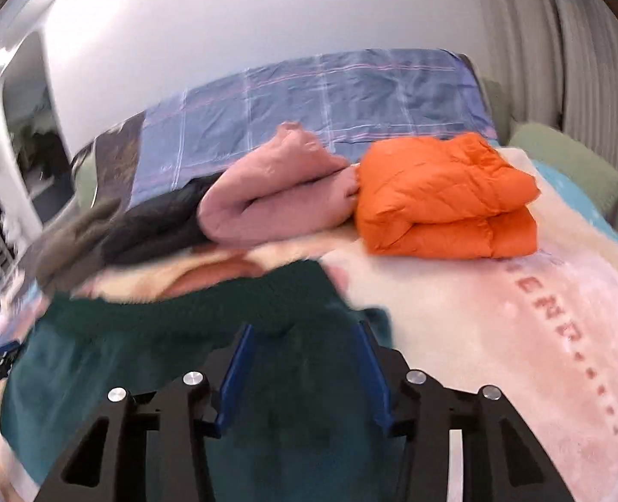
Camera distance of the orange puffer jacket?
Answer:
It's about 23.2cm away.
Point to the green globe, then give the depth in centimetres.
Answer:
I don't see the green globe anywhere in the frame.
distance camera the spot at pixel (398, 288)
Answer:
It's about 25.0cm away.
